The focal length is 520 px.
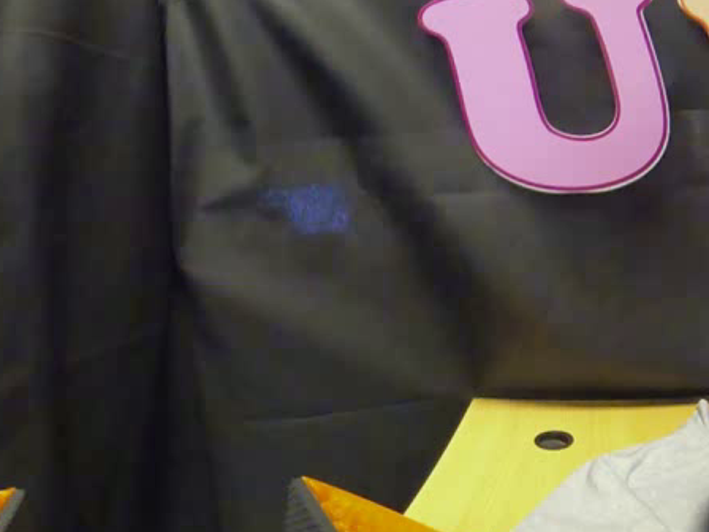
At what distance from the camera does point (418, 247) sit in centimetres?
68.3

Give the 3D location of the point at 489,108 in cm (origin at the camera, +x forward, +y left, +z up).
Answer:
(61.6, -18.9, 22.0)

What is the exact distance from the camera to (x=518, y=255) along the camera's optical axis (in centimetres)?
65.3

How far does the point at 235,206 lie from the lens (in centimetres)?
67.9

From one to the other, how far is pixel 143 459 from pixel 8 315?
296 mm

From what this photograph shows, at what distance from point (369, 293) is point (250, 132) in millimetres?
298

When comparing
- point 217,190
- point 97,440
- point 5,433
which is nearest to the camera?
point 5,433

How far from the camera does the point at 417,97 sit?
638 mm

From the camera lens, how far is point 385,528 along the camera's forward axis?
0.114 meters

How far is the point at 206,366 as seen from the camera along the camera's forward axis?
0.696 m

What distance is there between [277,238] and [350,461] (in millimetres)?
384

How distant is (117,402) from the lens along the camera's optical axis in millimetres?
498

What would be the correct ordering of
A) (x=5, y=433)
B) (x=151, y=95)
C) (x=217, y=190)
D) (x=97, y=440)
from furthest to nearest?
(x=217, y=190)
(x=151, y=95)
(x=97, y=440)
(x=5, y=433)

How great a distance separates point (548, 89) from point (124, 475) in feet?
2.452

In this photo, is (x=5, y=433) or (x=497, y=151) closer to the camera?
(x=5, y=433)

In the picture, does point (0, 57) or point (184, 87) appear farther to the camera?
point (184, 87)

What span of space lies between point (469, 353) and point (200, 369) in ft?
1.280

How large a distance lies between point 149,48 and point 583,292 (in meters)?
0.681

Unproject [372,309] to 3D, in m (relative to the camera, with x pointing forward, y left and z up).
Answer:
(0.707, -0.027, -0.067)

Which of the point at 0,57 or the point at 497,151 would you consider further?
the point at 497,151

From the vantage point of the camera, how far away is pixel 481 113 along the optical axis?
0.620 m

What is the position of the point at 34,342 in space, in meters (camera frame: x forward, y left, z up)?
(0.375, 0.277, -0.080)

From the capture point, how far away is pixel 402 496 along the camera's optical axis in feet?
2.332
